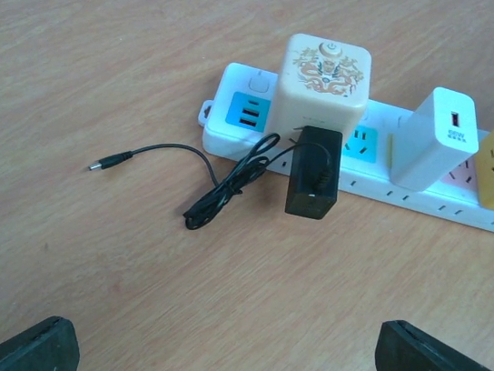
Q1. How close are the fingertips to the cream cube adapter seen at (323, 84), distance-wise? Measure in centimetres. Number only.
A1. 17.4

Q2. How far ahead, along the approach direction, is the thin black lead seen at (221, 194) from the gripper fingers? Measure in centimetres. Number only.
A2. 15.9

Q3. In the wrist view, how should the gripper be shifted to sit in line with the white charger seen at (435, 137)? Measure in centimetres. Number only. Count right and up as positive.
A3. 12.6, 1.9

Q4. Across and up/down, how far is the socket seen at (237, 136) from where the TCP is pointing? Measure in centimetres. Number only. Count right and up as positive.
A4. 0.5, 0.7

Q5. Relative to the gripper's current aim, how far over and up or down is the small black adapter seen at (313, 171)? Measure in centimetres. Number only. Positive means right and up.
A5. 5.1, 0.1

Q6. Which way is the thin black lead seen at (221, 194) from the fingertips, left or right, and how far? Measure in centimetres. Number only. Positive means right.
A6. -0.6

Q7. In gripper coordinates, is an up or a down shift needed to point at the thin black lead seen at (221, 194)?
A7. down

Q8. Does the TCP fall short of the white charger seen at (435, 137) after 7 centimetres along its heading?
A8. Yes

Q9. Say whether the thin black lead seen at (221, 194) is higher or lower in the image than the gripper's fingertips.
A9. Higher

